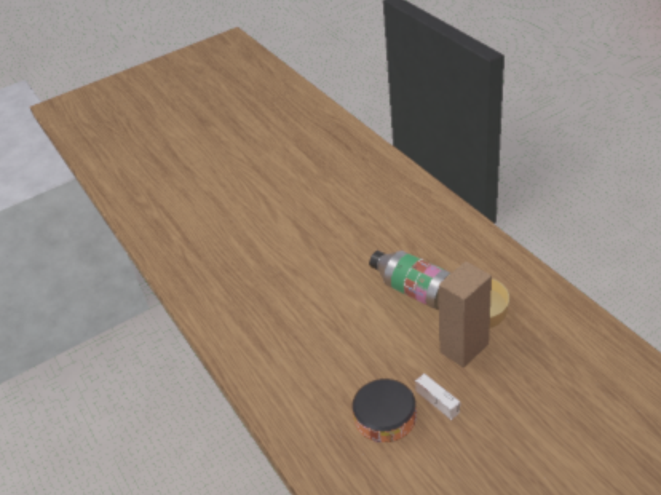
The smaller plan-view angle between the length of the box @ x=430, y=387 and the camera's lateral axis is 50 degrees.
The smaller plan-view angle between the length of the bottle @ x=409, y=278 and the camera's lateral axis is 39 degrees.
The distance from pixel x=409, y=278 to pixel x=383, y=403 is 0.218 metres.
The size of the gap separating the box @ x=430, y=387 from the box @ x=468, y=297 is 0.057 metres.
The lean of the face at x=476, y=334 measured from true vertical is 0 degrees.
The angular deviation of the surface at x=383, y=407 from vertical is 90 degrees.
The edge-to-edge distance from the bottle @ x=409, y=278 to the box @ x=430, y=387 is 0.126 metres.
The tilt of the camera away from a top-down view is 48 degrees.
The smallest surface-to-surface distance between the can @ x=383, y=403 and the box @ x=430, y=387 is 0.017 metres.
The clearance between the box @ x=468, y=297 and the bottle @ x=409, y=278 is 0.050 metres.
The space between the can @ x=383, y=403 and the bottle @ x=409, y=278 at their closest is 0.150 metres.
